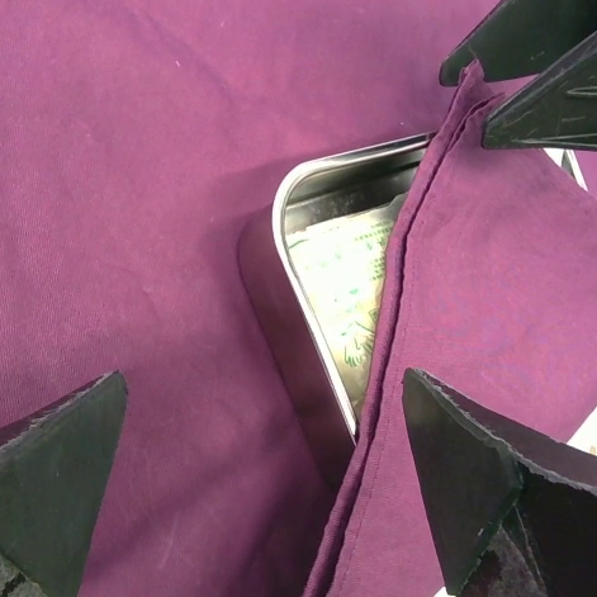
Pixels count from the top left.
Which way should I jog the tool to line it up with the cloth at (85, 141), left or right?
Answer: Should be left.
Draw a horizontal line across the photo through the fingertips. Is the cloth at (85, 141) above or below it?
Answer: The cloth at (85, 141) appears above the fingertips in the photo.
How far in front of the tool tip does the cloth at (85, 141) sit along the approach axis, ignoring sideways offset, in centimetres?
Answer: 8.9 centimetres more.
